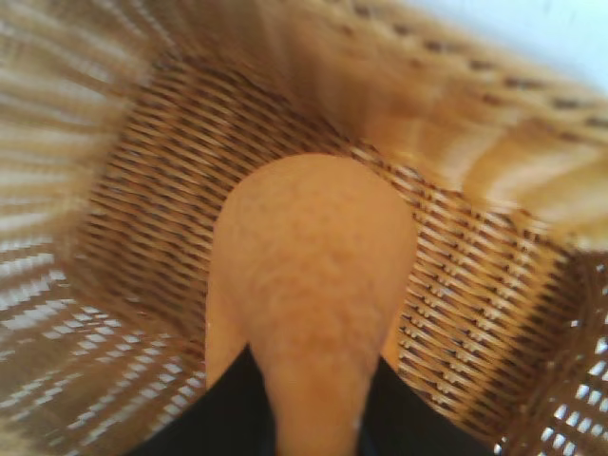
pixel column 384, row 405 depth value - 7.7 cm.
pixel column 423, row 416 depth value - 7.5 cm.
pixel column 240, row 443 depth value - 6.5 cm.
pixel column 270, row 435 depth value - 6.8 cm.
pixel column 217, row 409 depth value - 7.5 cm.
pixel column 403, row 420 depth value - 7.3 cm.
